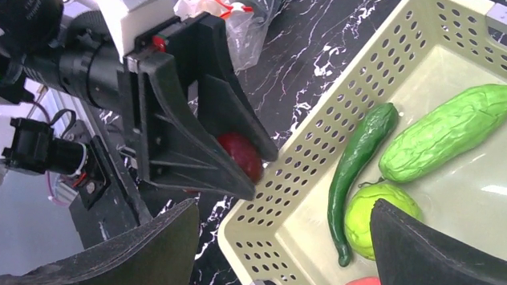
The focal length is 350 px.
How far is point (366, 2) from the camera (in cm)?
40.4
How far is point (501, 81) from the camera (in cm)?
30.4
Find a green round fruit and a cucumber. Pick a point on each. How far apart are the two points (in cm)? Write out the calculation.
Green round fruit: at (357, 228), depth ≈ 27.9 cm
Cucumber: at (449, 132), depth ≈ 28.0 cm
Offset in the image plane ≈ 10.8 cm
Depth offset = 28.0 - 27.9 = 0.1 cm
Straight-line distance = √(offset in the image plane² + depth offset²) = √(10.8² + 0.1²) = 10.8 cm
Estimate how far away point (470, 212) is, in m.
0.296
